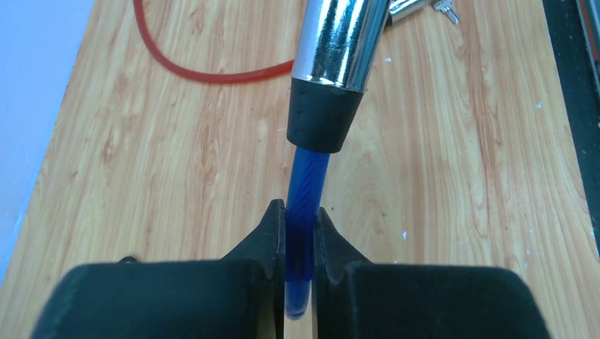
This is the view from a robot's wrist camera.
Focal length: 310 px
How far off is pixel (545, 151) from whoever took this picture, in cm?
Maybe 25.6 centimetres.

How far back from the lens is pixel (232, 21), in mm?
Somewhere near 440 millimetres.

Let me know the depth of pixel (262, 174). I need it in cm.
Looks like 34.6 centimetres.

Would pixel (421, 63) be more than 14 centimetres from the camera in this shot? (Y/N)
Y

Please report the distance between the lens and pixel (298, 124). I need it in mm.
Its depth is about 100 millimetres.

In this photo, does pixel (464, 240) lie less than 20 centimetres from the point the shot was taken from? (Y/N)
N

